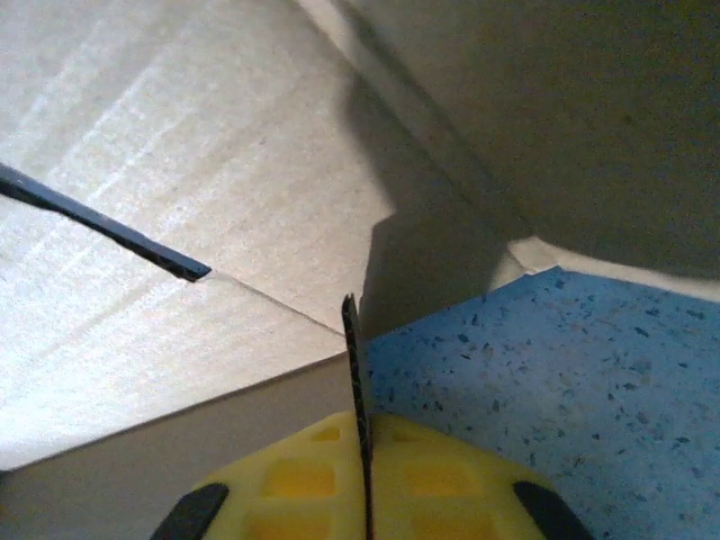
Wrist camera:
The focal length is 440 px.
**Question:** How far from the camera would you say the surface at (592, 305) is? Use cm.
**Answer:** The surface at (592, 305) sits about 11.6 cm away.

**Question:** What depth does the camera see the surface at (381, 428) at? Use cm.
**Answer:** Approximately 8.3 cm.

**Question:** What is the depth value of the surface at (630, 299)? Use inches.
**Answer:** Roughly 4.4 in from the viewpoint.

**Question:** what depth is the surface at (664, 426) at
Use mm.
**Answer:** 108 mm.

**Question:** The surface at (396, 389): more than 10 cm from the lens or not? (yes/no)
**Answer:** yes

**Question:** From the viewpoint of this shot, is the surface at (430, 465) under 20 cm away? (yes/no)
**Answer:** yes

